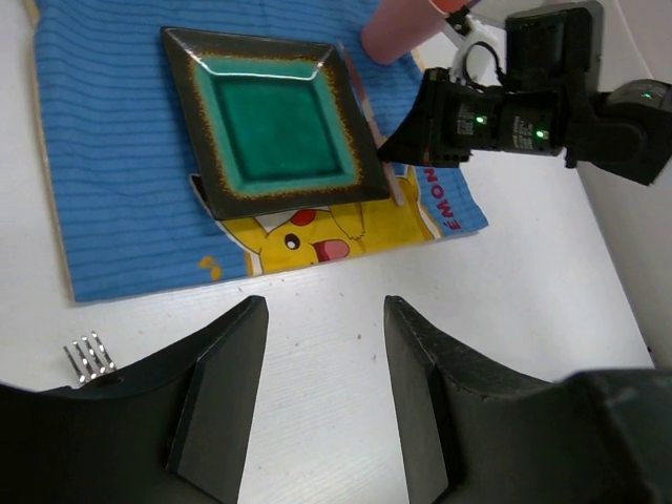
How far does pixel [229, 194] lie from the point of view of this shot (cm)? Leave out the unit.
38
which one closer to camera, pixel [424, 151] or pixel [167, 137]?
pixel [167, 137]
Where along the depth axis is pixel [273, 300], counting from the camera (cm)? Leave out the unit.
39
Give me the depth of pixel [98, 104]. Report lengths in cm. Leave out the unit.
35
Say which is more distant from the camera: pixel [648, 116] or pixel [307, 336].
pixel [307, 336]
Estimate the real-world distance between pixel [648, 116] and pixel [273, 300]. Report lengths in cm. Leave out the unit.
34
